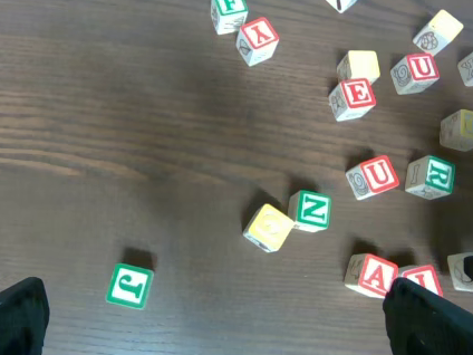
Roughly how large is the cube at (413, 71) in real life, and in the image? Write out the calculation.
True span ≈ 3.9 cm
Opposite edges: (408, 54), (420, 90)
Span in the image = √((420 - 408)² + (90 - 54)²) = 38 px
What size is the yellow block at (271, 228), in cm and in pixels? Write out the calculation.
True span ≈ 3.2 cm
Opposite edges: (254, 217), (286, 238)
Span in the image = √((286 - 254)² + (238 - 217)²) = 38 px
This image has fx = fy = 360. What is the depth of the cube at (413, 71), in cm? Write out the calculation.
Depth = focal length · true span / span in the image = 360 · 3.9 / 38 = 36.9 cm
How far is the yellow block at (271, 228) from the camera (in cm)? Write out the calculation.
Depth = focal length · true span / span in the image = 360 · 3.2 / 38 = 30.3 cm
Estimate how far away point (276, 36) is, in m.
0.36
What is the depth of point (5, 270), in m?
0.31
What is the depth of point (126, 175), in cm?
33.8
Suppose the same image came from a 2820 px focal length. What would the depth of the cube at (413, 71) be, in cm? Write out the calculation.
Depth = focal length · true span / span in the image = 2820 · 3.9 / 38 = 289.4 cm
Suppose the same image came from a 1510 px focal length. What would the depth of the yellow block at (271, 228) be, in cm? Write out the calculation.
Depth = focal length · true span / span in the image = 1510 · 3.2 / 38 = 127.2 cm
